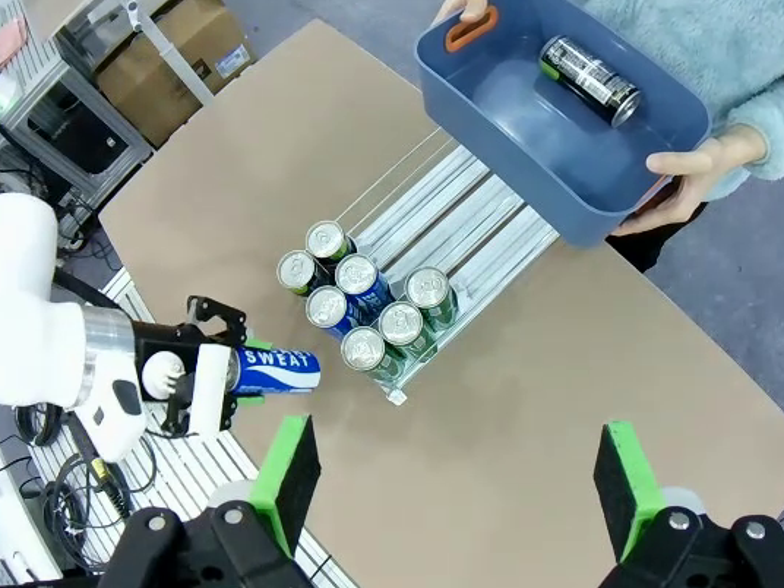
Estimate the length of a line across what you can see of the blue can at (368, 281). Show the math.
Physical size ≈ 4.8 cm
Opposite edges: (349, 297), (380, 273)
Size in the image = sqrt((380 - 349)^2 + (297 - 273)^2) = 39 px
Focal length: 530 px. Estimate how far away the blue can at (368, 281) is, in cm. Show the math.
Depth = focal length * physical size / size in the image = 530 * 4.8 / 39 = 65.2 cm
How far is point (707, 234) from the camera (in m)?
1.688
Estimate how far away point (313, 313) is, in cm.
61.9
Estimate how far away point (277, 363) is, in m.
0.547
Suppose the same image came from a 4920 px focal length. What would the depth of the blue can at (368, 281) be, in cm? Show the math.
Depth = focal length * physical size / size in the image = 4920 * 4.8 / 39 = 605.5 cm
